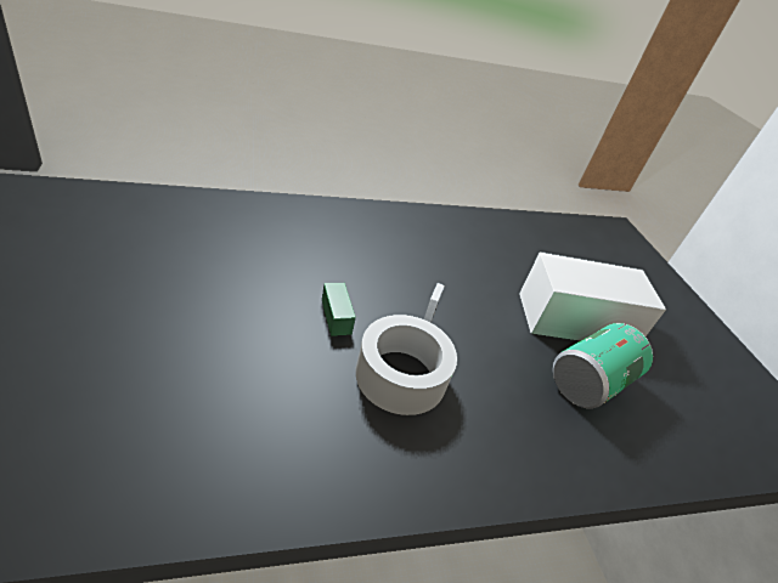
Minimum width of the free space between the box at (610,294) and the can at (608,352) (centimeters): 1.6 cm
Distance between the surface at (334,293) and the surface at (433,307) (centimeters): 12.5 cm
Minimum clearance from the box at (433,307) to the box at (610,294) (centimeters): 14.3 cm
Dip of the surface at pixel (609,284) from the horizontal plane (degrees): 0°
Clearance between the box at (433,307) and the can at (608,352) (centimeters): 15.8 cm
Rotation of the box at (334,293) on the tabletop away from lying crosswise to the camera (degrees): 74°
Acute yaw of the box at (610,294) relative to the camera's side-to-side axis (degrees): 0°
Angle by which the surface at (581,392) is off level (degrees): 90°
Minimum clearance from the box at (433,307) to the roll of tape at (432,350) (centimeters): 2.0 cm
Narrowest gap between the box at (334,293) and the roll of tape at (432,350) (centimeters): 2.9 cm
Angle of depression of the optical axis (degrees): 40°
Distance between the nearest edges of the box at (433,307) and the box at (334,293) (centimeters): 8.6 cm
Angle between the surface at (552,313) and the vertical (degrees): 0°
